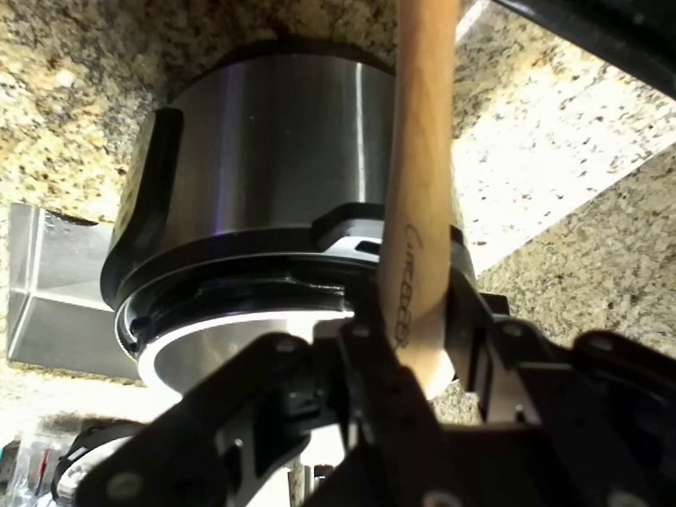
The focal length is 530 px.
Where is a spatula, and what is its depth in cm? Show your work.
Location: (422, 186)
Edges: (387, 197), (452, 199)
Size in the image = √((452 − 387)² + (199 − 197)²) = 65 px
Actual size ≈ 2.0 cm
Depth = focal length × actual size ÷ size in the image = 530 × 2.0 ÷ 65 = 16.3 cm
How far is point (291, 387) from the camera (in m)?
0.114
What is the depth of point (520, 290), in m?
0.567
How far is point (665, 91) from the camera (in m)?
0.328
